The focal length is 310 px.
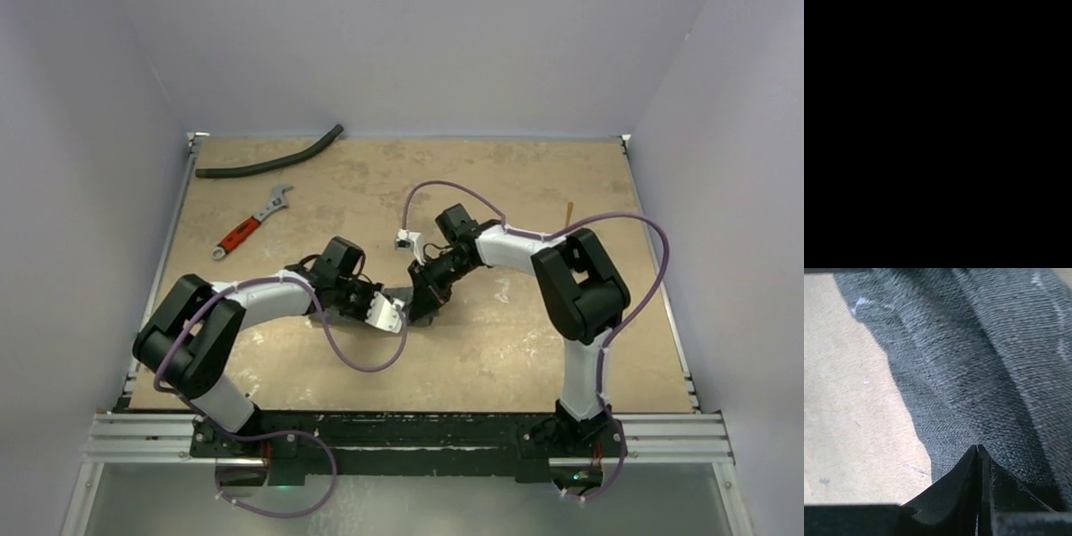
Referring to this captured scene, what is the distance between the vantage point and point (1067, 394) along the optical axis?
0.306 ft

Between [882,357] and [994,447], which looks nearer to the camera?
[994,447]

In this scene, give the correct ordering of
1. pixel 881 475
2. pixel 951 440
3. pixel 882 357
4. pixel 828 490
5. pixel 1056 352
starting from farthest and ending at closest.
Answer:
pixel 828 490
pixel 881 475
pixel 882 357
pixel 951 440
pixel 1056 352

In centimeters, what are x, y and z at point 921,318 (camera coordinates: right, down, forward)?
(-0.4, -2.4, 9.1)

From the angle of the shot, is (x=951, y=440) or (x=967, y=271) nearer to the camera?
(x=967, y=271)

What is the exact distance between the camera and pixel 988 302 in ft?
0.307

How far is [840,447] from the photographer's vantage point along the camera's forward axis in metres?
0.221

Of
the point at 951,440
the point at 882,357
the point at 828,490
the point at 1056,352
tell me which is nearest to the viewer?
the point at 1056,352

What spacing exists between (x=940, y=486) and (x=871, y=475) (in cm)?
12.2

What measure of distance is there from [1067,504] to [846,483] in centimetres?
16.7

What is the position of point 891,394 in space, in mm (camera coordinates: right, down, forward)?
(-25, -5, 184)

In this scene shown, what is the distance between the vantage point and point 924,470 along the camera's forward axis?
0.183 meters

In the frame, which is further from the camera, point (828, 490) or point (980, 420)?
point (828, 490)

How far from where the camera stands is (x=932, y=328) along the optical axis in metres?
0.090

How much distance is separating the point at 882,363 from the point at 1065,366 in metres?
0.114

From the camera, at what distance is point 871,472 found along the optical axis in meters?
0.210

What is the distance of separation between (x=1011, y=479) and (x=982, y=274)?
6.7 centimetres

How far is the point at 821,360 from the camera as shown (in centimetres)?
21.1

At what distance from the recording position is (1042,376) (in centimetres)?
9.3

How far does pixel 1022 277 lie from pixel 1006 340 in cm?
2.2

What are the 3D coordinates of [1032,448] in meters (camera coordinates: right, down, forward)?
(0.031, 0.015, 0.098)

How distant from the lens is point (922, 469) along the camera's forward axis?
184 mm

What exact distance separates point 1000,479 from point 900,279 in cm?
6.9
